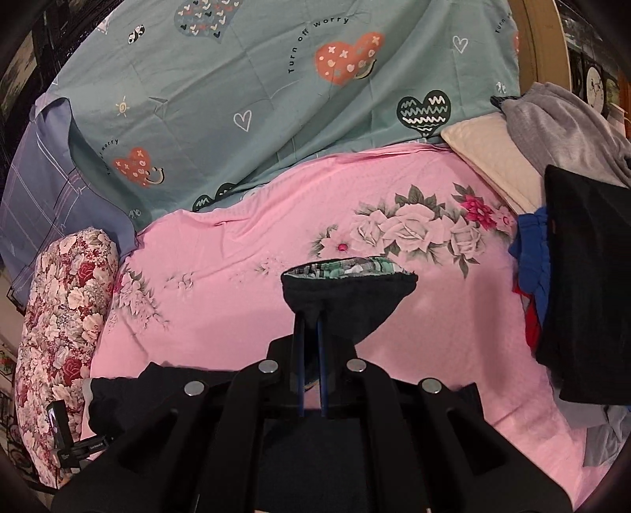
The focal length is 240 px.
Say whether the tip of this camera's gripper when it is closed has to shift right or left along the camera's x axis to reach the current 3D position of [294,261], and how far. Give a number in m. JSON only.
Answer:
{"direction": "left", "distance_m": 0.031}

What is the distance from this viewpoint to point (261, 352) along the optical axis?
1.034ft

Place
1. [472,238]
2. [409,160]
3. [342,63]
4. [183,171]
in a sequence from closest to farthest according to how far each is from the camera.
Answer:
[472,238] → [342,63] → [409,160] → [183,171]

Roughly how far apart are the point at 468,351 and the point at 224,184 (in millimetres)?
587

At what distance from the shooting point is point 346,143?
20.31 inches

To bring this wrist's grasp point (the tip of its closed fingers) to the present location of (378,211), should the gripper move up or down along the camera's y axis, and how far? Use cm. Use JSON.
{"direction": "up", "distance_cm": 11.6}

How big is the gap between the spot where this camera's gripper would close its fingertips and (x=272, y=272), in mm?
280

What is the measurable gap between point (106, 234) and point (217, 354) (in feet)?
1.890

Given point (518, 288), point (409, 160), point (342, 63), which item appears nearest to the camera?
point (518, 288)

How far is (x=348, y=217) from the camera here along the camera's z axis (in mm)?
420

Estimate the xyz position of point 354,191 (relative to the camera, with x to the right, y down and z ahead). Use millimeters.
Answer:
(81, -127, 452)

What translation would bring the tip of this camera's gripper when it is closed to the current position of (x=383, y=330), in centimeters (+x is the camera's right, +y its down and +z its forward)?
(8.7, 5.5, 15.4)

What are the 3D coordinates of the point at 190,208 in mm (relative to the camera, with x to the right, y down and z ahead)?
(-332, -133, 592)

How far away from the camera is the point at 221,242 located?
480 millimetres

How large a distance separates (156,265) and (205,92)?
1.406ft

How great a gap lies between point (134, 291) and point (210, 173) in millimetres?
362

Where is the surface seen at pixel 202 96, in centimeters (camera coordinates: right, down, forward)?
(-23.5, -34.5, 39.8)

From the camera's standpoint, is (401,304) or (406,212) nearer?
(401,304)

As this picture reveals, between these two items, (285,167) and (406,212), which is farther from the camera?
(285,167)

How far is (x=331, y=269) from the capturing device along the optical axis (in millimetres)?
133

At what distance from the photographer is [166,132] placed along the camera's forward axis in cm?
43.9

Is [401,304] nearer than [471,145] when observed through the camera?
Yes

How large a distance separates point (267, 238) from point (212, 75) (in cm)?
37.4

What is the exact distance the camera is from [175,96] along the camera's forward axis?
382 millimetres

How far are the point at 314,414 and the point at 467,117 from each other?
684mm

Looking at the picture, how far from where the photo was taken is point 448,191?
386 mm

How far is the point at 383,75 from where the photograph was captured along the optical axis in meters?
0.409
